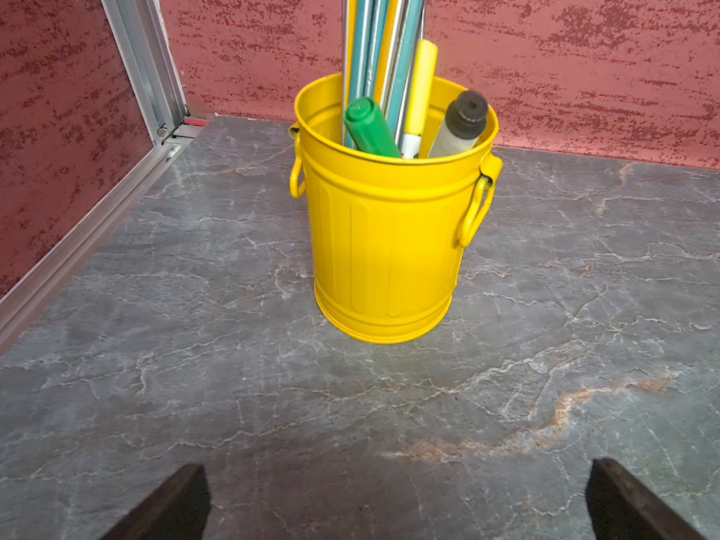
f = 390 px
Measured from the fingertips in the gripper frame, the yellow metal pencil bucket located at (381, 254) lies 8 mm left, 6 mm up and 105 mm forward.
